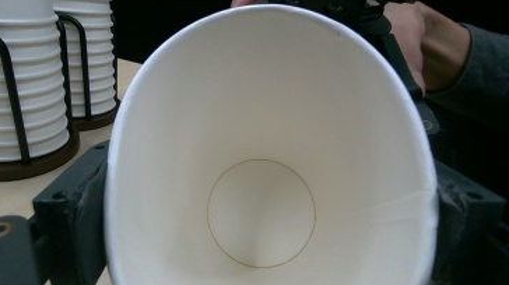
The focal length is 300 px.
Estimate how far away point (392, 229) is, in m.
0.076
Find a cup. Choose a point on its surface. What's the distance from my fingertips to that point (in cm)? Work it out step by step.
Where the fingertips would meet: pixel (249, 151), depth ~ 11.4 cm
Cup: pixel (263, 137), depth ~ 12.8 cm
Ahead = object depth - fingertip depth = 12.8 - 11.4 = 1.4 cm
Right of the fingertips ~ 0.7 cm
Down from the fingertips ~ -0.5 cm
Distance = sqrt(ahead**2 + right**2 + down**2) = sqrt(1.4**2 + 0.7**2 + (-0.5)**2) = 1.6 cm
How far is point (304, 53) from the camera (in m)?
0.094
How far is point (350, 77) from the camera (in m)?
0.088
